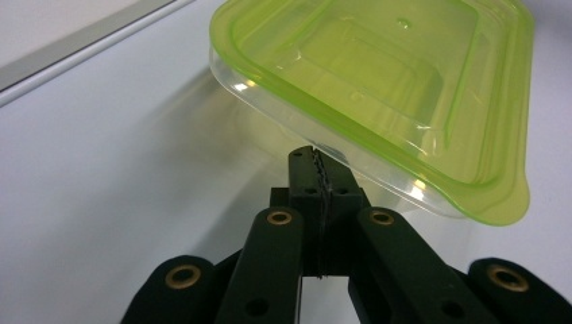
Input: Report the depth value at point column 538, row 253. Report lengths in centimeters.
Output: 13.7
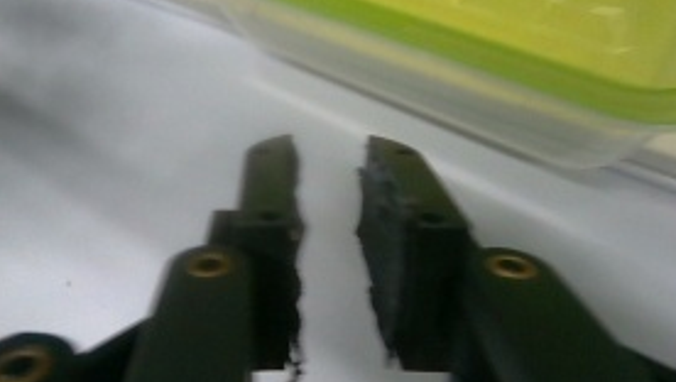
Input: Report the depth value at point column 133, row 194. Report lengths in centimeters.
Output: 17.9
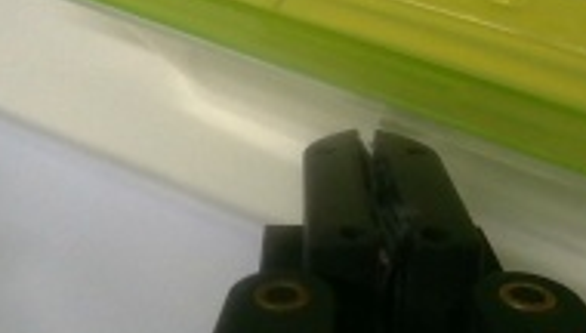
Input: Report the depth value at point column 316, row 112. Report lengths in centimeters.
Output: 12.6
